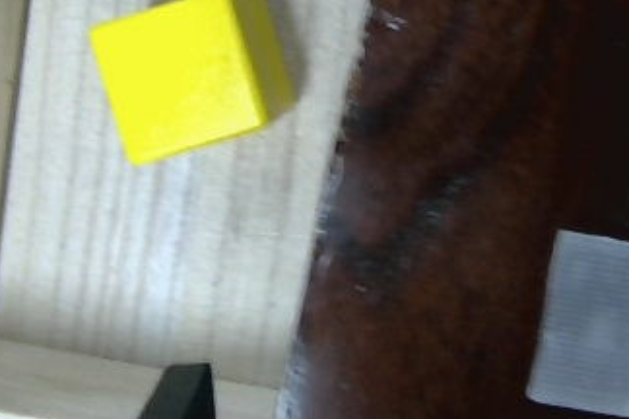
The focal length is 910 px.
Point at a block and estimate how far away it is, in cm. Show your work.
Location: (191, 66)
Edge pixels: (172, 3), (215, 140)
Size in pixels = sqrt((215 - 172)**2 + (140 - 3)**2) = 144 px
Real size ~ 4.4 cm
Depth = focal length * real size / size in pixels = 910 * 4.4 / 144 = 27.8 cm
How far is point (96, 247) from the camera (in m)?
0.339
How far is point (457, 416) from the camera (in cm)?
27.3
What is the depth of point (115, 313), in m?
0.342
